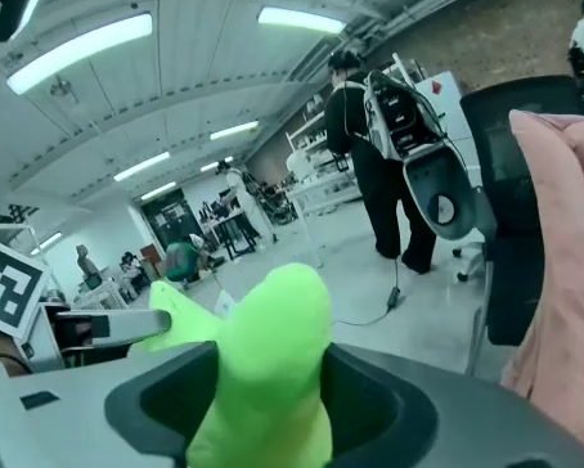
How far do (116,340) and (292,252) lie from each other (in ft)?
8.41

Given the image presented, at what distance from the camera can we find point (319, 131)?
422.9 centimetres

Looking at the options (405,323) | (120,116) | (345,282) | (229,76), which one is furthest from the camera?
(229,76)

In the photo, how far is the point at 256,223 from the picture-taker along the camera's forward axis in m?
3.40

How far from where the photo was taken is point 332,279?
1.65 meters

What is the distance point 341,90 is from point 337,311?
4.446 ft

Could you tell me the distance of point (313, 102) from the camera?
3.75 meters

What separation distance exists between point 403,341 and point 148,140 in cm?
499.7

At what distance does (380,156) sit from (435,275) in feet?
2.80

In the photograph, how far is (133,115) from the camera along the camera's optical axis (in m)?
2.14

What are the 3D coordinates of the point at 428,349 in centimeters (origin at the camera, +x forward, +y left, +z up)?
(73.5, -65.4, -51.4)

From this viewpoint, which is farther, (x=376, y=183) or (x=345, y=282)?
(x=345, y=282)

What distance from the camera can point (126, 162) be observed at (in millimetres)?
3501

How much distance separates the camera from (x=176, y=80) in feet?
7.04

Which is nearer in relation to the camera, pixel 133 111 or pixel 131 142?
pixel 133 111

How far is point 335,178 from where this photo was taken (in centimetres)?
163.5

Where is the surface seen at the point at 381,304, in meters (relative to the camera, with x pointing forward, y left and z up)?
(1.148, -0.573, -0.431)

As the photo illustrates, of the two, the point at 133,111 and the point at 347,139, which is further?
the point at 133,111

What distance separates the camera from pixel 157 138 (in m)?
3.42

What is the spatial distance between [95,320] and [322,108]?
455.3 centimetres

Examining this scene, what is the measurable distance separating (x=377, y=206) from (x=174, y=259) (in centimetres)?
288.2

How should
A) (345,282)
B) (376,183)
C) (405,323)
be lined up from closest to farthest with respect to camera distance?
(405,323) < (376,183) < (345,282)

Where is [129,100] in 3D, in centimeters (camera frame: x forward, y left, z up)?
(191.5, 220.1, 196.2)
